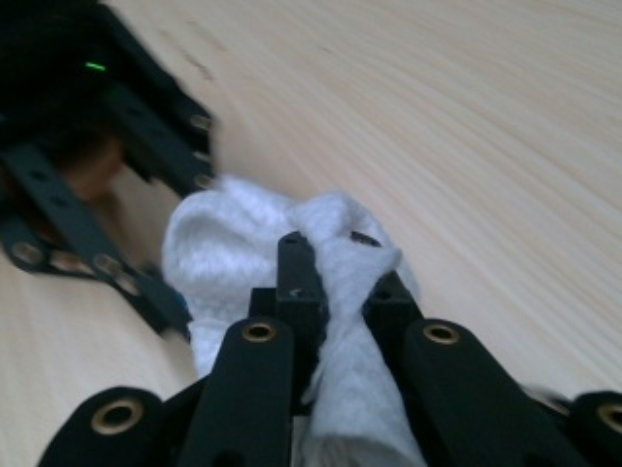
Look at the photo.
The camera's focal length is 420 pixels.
Comparing the point at (205, 281) and the point at (216, 88), the more distant object is the point at (216, 88).
The camera is separated from the point at (510, 236) by 20.5cm.
Between the point at (39, 224) and the point at (343, 368), the one that comes first in depth is the point at (343, 368).
When the point at (193, 267) and the point at (333, 323) are compared by distance to the camera, the closer is the point at (333, 323).
The point at (39, 224) and the point at (510, 236) sit about 19.6cm from each other.
